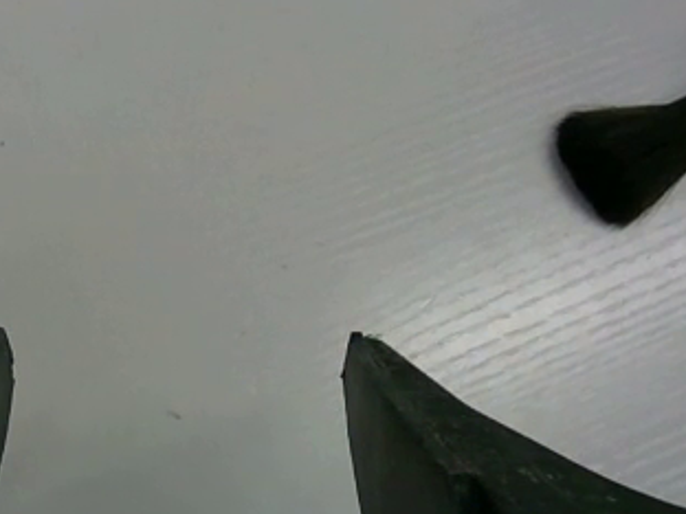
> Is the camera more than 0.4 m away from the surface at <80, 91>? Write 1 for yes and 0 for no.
0
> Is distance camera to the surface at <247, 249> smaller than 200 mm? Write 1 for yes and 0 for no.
0
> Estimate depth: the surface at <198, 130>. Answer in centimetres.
Approximately 28.5 cm.
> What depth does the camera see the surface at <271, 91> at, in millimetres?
Approximately 289 mm.
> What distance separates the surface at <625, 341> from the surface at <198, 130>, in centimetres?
Approximately 15.1 cm.
